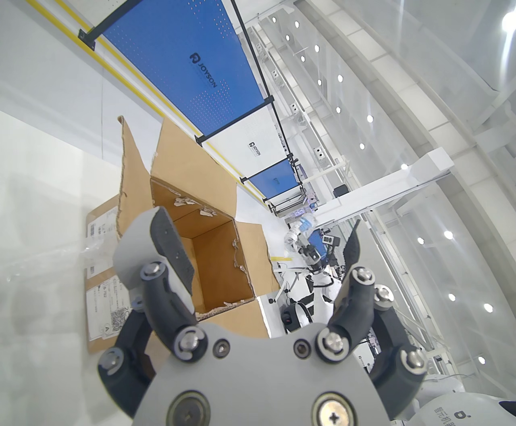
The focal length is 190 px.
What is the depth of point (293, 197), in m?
5.544
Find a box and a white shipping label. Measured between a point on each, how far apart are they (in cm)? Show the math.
Box: pixel (228, 253), depth ≈ 53.6 cm
White shipping label: pixel (108, 303), depth ≈ 27.3 cm
Gap in the image plane ≈ 13.7 cm
Depth gap = 53.6 − 27.3 = 26.3 cm
Distance = √(gap in the image plane² + depth gap²) = √(13.7² + 26.3²) = 29.7 cm
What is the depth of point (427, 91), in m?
5.663
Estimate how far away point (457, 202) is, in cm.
549.8
